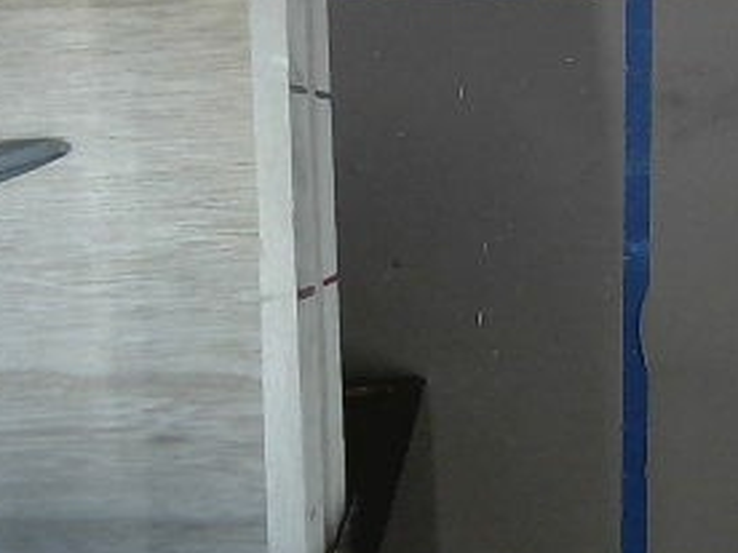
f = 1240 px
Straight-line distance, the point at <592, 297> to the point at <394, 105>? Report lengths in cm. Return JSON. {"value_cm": 10.5}
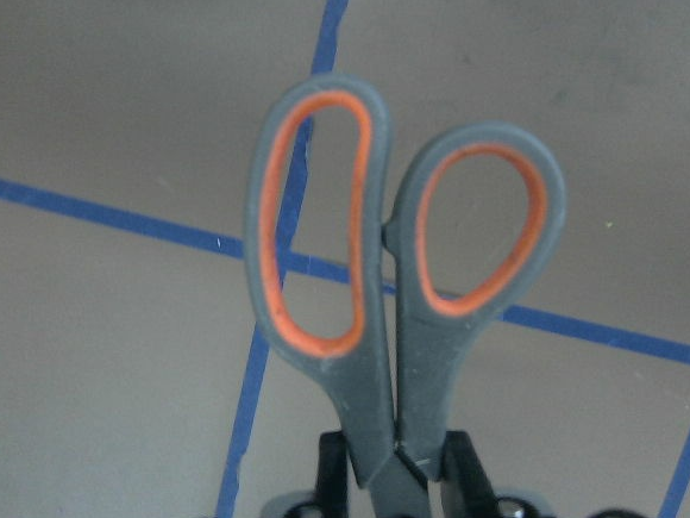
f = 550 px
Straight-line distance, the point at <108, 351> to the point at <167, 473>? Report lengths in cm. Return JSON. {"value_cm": 7.4}
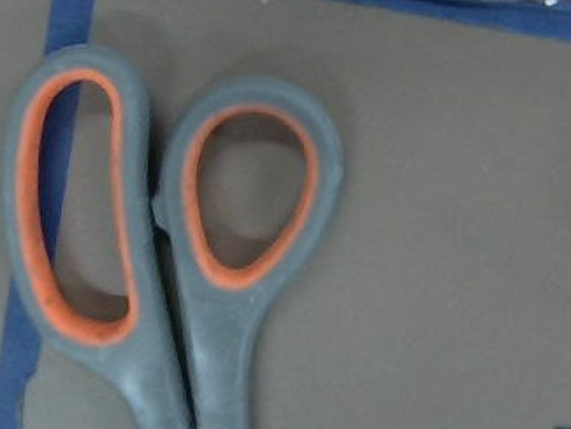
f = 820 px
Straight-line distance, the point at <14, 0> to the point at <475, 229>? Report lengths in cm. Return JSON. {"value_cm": 12.0}
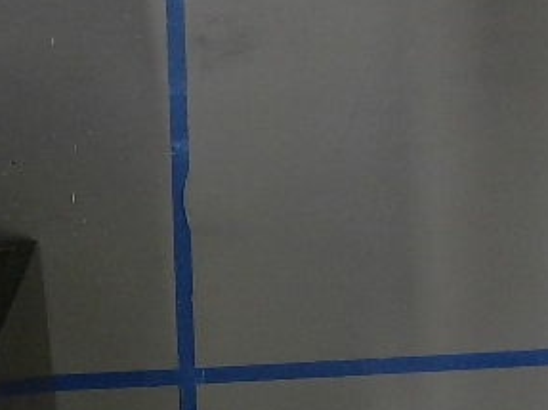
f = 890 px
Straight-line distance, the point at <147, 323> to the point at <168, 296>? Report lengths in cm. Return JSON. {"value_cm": 2.0}
